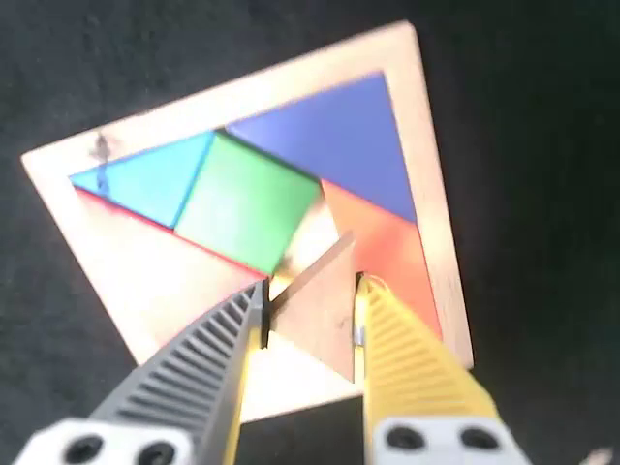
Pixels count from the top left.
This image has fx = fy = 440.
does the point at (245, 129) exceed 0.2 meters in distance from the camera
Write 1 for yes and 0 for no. 0
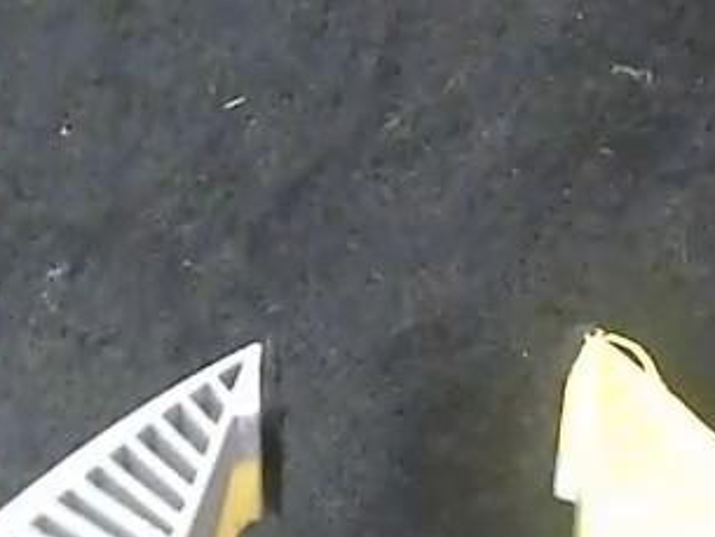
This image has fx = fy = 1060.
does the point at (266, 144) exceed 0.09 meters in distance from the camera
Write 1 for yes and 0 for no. 1
